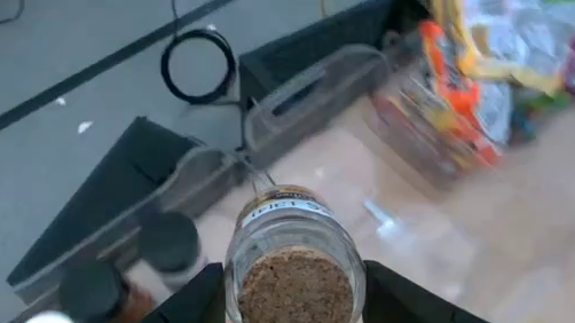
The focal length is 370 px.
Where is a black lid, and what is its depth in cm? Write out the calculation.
Position in the image: (168, 246)
Opposite edges: (139, 242), (199, 242)
Size in pixels = 199 - 139 = 60 px
Actual size ≈ 4.4 cm
Distance = focal length * actual size / size in pixels = 370 * 4.4 / 60 = 27.1 cm
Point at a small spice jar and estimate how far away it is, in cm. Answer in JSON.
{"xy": [103, 301], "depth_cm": 25.6}
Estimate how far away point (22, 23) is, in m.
1.67
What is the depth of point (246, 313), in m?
0.09
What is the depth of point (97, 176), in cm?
82.1
